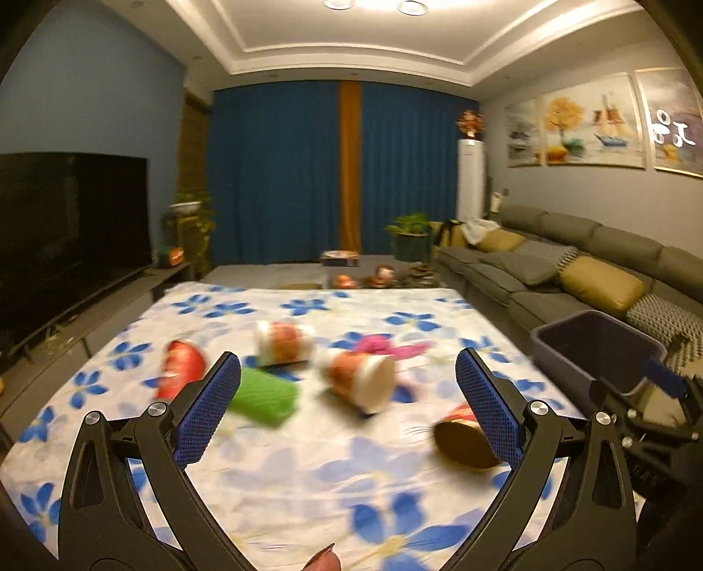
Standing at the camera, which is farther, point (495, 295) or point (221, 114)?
point (221, 114)

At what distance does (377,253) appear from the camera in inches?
139.21

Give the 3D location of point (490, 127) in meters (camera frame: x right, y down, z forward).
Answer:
(1.916, -2.050, 2.811)

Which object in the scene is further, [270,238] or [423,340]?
[270,238]

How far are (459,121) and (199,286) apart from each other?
362.9 cm

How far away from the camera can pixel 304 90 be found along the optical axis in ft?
9.184

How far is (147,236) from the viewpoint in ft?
5.236

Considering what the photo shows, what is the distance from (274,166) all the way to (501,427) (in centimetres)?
349.9

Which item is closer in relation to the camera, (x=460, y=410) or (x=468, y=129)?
(x=460, y=410)

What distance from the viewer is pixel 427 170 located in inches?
127.21

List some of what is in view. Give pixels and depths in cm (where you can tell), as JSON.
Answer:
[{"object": "red cup", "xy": [462, 435], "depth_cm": 20.3}, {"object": "paper cup", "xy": [358, 380], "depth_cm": 27.5}, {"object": "red can", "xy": [180, 369], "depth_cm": 25.5}, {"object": "TV", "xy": [66, 220]}, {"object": "dark bin", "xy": [598, 352]}]

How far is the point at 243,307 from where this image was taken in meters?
0.575

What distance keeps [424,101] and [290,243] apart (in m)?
2.666

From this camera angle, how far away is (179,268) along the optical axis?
179.3 cm

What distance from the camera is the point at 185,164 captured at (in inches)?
94.86

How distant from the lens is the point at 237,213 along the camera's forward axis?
3.208 m

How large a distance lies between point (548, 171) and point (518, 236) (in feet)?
2.629

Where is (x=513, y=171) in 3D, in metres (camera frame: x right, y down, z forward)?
(1.954, -1.284, 2.536)
